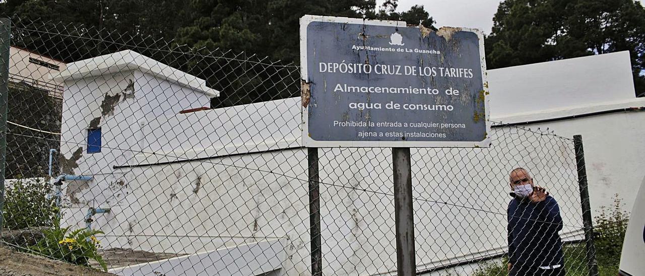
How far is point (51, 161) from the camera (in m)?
5.922
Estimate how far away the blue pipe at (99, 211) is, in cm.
553.1
